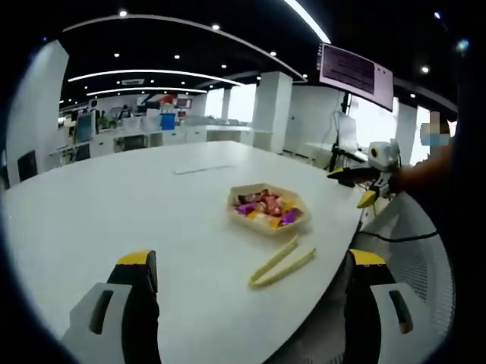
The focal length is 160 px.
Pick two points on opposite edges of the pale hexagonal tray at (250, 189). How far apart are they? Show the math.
True span ≈ 19.8 cm
Edge pixels: (228, 197), (307, 221)
Apparent span = √((307 - 228)² + (221 - 197)²) = 83 px
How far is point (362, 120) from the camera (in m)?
3.359
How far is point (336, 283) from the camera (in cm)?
20.1
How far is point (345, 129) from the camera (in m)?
0.886
